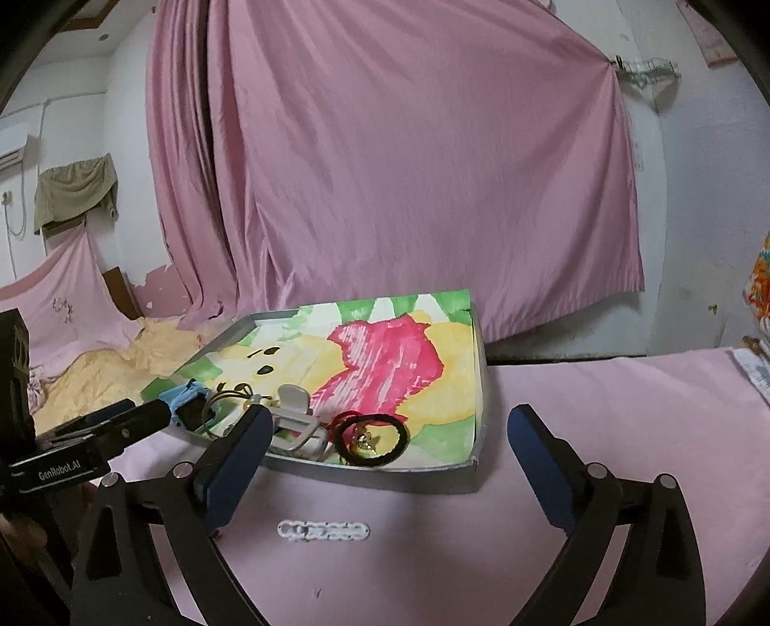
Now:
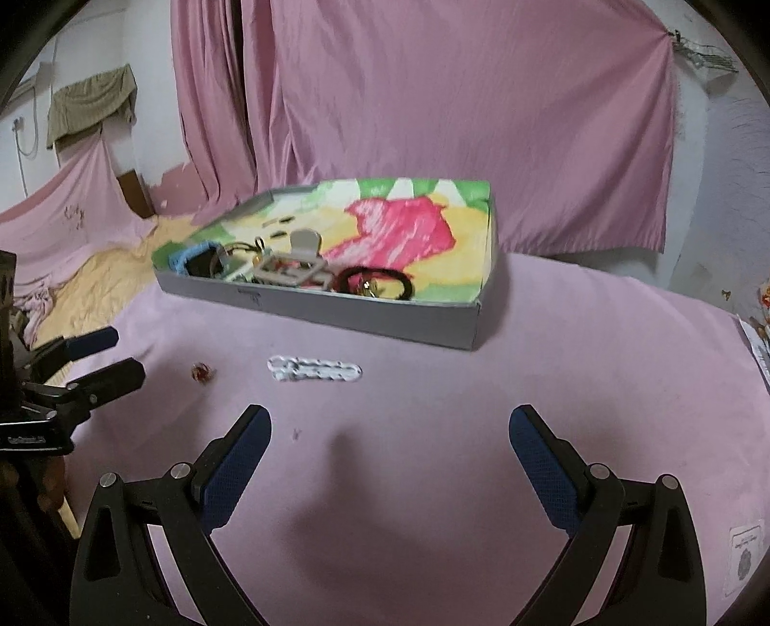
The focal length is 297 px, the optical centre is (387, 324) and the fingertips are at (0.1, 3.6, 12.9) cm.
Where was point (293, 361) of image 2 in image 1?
[301, 525]
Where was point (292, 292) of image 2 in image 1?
[290, 461]
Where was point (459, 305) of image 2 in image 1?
[456, 466]
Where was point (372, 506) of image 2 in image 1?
out of view
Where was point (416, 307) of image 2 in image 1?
[414, 473]
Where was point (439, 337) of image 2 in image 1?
[440, 489]
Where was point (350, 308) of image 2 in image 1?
[350, 475]
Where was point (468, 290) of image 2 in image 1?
[463, 429]
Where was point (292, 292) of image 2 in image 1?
[291, 461]
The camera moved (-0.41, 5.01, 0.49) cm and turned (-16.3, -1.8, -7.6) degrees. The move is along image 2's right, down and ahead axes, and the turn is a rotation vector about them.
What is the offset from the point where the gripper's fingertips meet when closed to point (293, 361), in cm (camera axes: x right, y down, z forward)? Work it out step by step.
Match in image 1: (301, 525)
Lens distortion: too large to triangulate
Depth ≈ 18.1 cm
Right of the camera ≈ -6.0 cm
Down from the camera ≈ 2.3 cm
Offset = (right, down, depth) − fingertips = (-6.0, 2.3, 18.1) − (0.1, 3.6, 12.9) = (-6.1, -1.3, 5.2) cm
Would closing now pinch that exact spot? no
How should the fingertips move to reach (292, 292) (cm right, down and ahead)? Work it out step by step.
Match in image 1: (290, 461)
Lens distortion: too large to triangulate
Depth ≈ 18.7 cm
Right of the camera ≈ -6.2 cm
Down from the camera ≈ -2.1 cm
Offset = (right, down, depth) − fingertips = (-6.2, -2.1, 18.7) − (0.1, 3.6, 12.9) = (-6.3, -5.7, 5.8) cm
Would closing now pinch that exact spot? no
